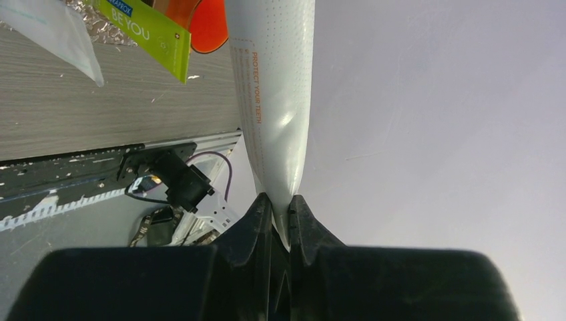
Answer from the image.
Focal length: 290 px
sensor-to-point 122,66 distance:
411 mm.
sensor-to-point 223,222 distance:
574 mm.
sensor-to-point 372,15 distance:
688 mm.
